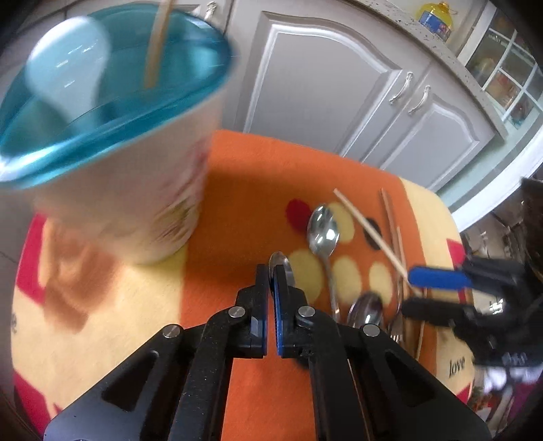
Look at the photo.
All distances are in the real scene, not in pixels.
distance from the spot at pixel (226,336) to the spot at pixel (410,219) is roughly 0.260 metres
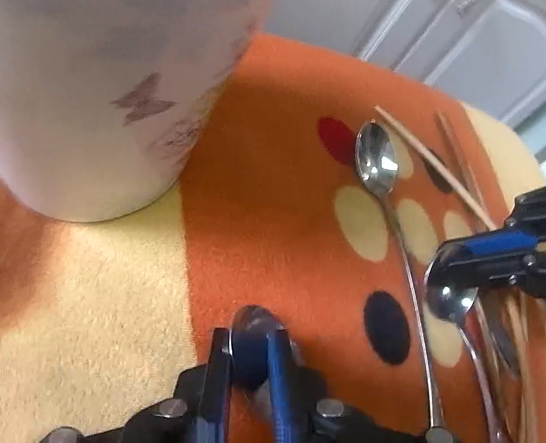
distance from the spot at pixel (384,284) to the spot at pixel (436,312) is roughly 0.037 metres
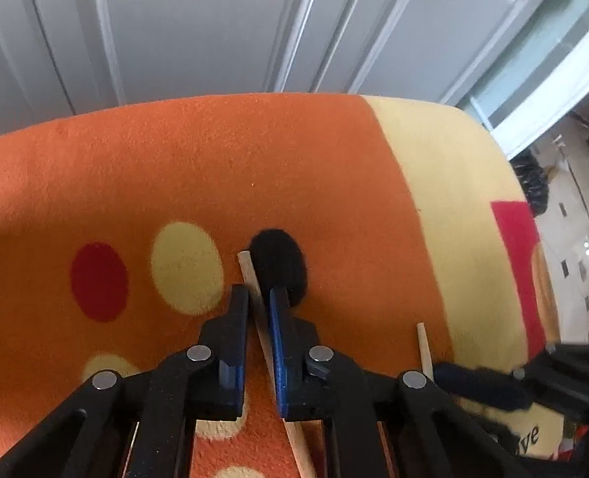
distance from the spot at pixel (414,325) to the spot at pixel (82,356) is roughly 0.159 metres
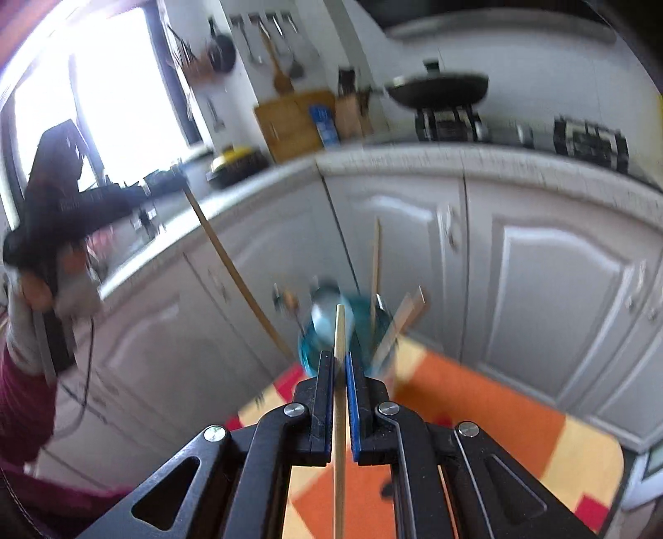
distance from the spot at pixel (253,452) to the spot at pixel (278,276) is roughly 0.728 metres
